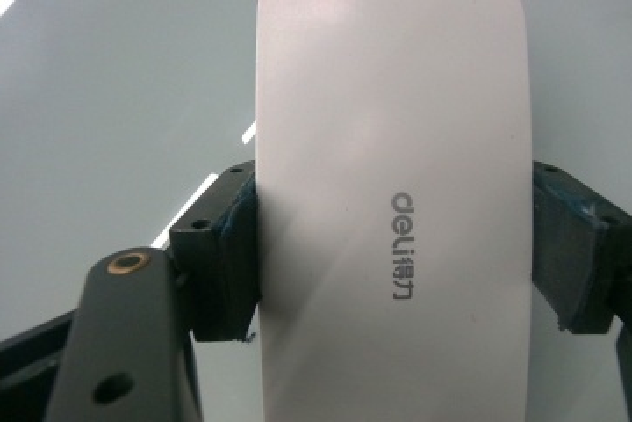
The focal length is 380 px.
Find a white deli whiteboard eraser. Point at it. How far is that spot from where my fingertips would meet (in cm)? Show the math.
Where the fingertips would meet: at (387, 194), depth ≈ 10.8 cm
White deli whiteboard eraser: at (394, 164), depth ≈ 8.6 cm
Ahead = object depth - fingertip depth = 8.6 - 10.8 = -2.2 cm
Right of the fingertips ≈ 0.1 cm
Down from the fingertips ≈ -0.6 cm
Distance = √(ahead² + right² + down²) = √((-2.2)² + 0.1² + (-0.6)²) = 2.3 cm
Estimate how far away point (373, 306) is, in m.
0.09
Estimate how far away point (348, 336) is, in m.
0.09
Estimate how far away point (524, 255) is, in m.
0.09
